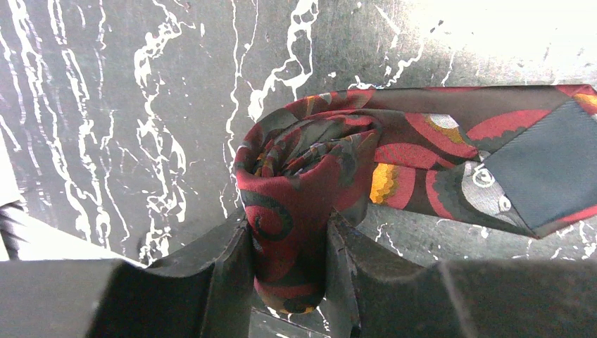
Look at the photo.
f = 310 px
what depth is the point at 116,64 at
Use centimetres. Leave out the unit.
25.0

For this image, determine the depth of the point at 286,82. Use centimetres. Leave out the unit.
19.6

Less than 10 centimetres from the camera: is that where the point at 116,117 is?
No

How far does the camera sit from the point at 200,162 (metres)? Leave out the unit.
0.248

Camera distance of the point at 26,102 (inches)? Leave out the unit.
12.6

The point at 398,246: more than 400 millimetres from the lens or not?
No

